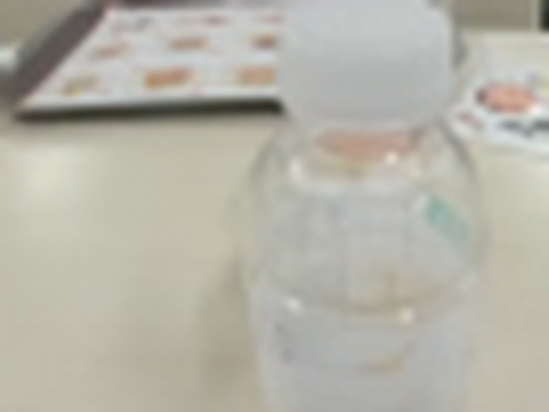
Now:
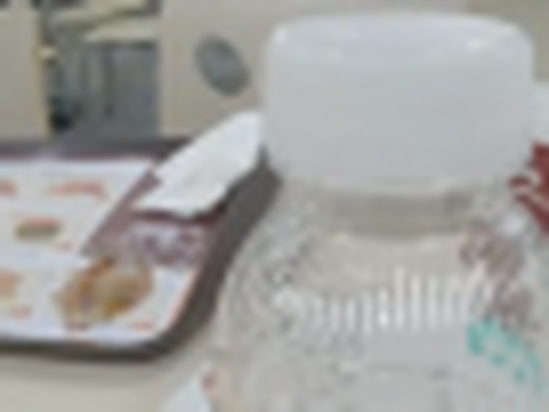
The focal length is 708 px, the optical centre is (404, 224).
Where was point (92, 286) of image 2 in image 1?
hidden
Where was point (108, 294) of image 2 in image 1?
hidden
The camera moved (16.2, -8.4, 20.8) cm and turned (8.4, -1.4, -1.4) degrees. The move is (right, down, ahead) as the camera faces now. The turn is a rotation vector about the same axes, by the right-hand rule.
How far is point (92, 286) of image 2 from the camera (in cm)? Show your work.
Same point in image 1: hidden, so can't triangulate
Depth ~ 41.7 cm
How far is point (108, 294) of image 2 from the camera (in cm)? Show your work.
Same point in image 1: hidden, so can't triangulate
Depth ~ 41.1 cm
